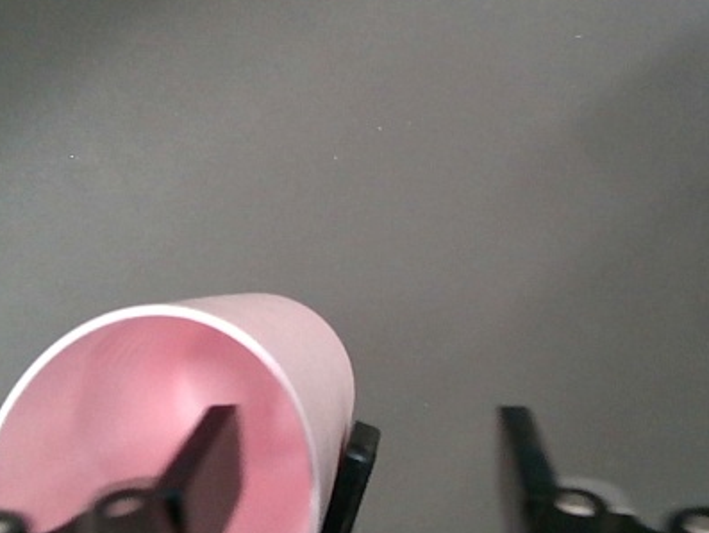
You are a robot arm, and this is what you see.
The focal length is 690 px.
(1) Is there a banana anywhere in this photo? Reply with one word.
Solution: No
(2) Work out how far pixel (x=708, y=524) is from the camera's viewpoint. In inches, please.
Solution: approx. 4.1 inches
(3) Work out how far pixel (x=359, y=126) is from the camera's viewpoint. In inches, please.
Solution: approx. 20.8 inches
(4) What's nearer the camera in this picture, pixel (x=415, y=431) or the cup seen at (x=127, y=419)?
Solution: the cup seen at (x=127, y=419)
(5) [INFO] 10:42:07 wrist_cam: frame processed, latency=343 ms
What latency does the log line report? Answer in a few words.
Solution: 343 ms
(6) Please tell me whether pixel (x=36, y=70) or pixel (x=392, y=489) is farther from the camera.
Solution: pixel (x=392, y=489)
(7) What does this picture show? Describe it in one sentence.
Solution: A pink cup lies at the lower left on a plain grey surface, with black gripper parts visible along the bottom edge.
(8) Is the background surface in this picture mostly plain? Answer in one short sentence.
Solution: Yes, the background surface is mostly plain.
